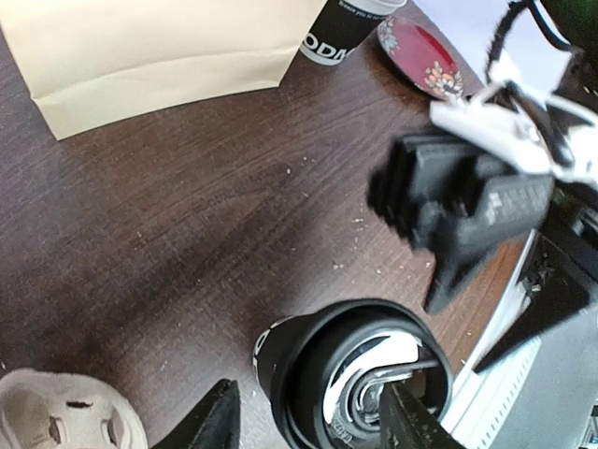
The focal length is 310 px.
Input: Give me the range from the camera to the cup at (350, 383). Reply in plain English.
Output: I'd estimate 4.6 inches.
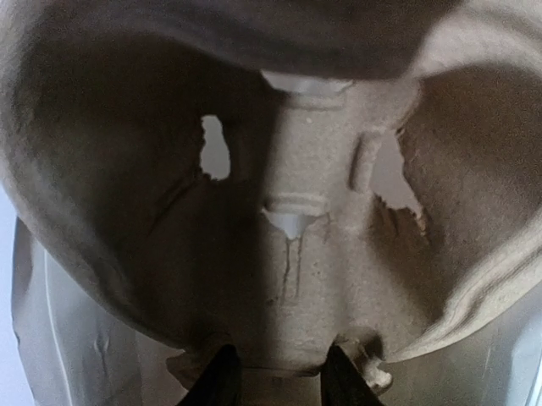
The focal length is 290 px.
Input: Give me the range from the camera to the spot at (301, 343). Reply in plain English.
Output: I'd estimate 2.5 inches.
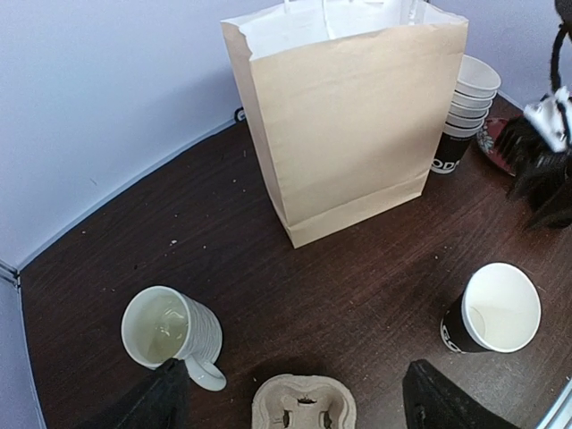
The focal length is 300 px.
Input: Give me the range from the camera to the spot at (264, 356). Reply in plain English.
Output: I'd estimate 13.3 inches.
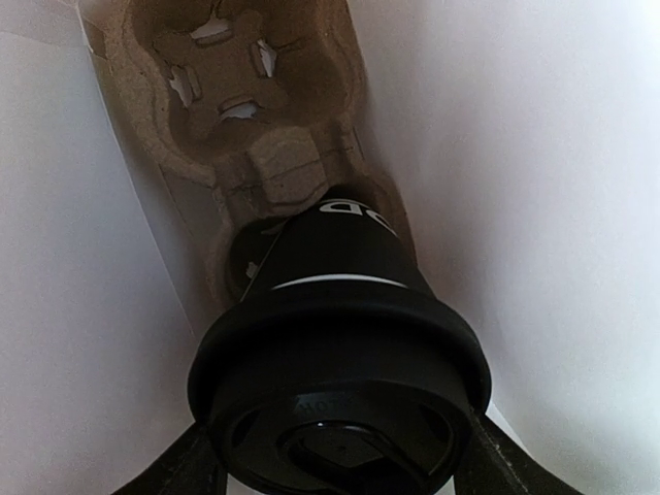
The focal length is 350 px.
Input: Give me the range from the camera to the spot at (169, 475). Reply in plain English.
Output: I'd estimate 2.2 inches.
